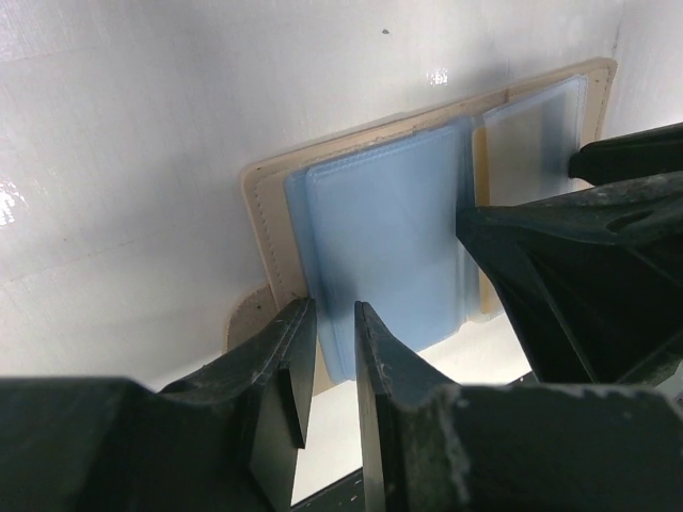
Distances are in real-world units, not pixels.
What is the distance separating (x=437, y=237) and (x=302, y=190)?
6.0 cm

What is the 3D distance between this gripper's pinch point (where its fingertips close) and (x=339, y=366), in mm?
37

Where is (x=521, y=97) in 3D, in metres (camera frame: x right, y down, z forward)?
(0.065, -0.060, 0.154)

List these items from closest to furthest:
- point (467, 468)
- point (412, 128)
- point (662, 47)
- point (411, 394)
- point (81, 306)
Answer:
point (467, 468)
point (411, 394)
point (81, 306)
point (412, 128)
point (662, 47)

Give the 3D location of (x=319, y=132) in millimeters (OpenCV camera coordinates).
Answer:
(-8, -38, 126)

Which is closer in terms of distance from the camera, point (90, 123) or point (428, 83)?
point (90, 123)

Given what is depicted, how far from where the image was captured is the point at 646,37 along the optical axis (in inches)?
6.76

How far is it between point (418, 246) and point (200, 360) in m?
0.09

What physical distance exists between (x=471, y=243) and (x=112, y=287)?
121 mm

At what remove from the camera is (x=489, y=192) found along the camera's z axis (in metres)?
0.16

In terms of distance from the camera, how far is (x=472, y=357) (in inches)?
8.95

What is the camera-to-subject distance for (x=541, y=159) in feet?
0.56

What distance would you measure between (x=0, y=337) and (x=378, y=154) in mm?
119

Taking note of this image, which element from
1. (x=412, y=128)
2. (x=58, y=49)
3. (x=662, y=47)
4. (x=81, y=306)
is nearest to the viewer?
(x=58, y=49)

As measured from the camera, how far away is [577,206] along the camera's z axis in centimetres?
11.9

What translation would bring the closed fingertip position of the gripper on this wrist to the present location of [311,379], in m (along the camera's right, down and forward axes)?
(-0.007, 0.025, -0.006)

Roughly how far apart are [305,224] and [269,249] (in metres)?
0.01

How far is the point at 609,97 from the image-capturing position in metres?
0.18

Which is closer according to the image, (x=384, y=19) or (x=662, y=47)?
(x=384, y=19)

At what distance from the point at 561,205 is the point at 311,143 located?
0.254ft

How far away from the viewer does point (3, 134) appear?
92mm

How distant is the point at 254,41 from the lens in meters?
0.11

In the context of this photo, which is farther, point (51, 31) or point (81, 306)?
point (81, 306)

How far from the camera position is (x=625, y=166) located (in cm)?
16.3

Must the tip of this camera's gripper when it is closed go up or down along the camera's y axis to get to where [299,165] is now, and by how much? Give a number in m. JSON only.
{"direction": "up", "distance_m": 0.045}

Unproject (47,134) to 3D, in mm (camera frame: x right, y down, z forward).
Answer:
(-69, -29, 96)

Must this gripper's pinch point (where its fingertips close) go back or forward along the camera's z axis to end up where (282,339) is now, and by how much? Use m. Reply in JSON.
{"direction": "back", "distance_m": 0.048}
